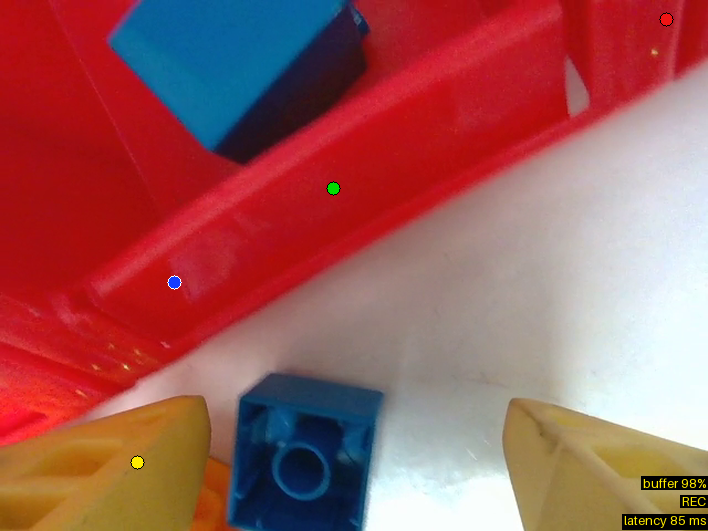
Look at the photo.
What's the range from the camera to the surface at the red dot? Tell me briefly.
It's about 6.7 cm away.

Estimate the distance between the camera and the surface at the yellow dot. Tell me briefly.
6.6 cm from the camera.

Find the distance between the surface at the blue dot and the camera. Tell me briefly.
Its depth is about 8.1 cm.

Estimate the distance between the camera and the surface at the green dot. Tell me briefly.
About 7.6 cm.

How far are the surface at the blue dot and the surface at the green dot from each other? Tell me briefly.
The distance is about 3.5 cm.

